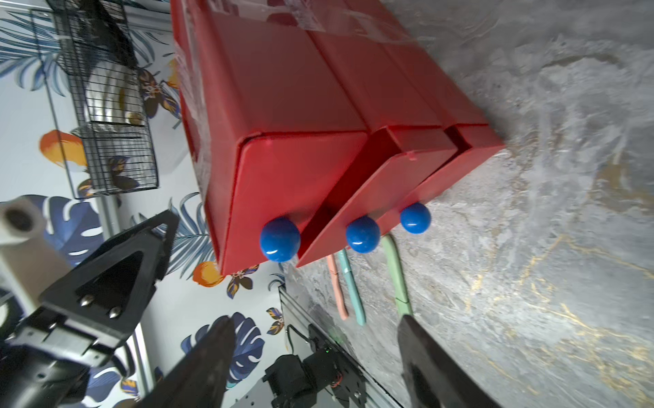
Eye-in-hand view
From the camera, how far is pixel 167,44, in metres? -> The depth is 0.59 metres.
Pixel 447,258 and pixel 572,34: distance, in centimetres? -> Roughly 20 centimetres in a straight line.
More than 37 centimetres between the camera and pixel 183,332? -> yes
